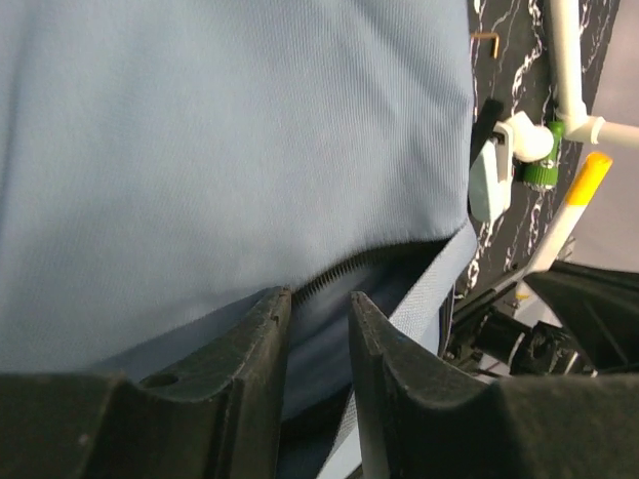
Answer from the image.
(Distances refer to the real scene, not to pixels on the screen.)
As the crow flies, the spot at 104,270 to the spot at 348,197 is 3 inches.
From where the picture was taken, the spot at 320,192 is about 6 inches away.
The spot at 402,93 sits 5 inches from the camera.
Looking through the camera, the spot at 164,264 is about 5 inches away.
The camera's distance to the spot at 329,131 comes out to 5 inches.
Of the spot at 104,270 and the spot at 348,197, the one with the larger depth is the spot at 348,197.
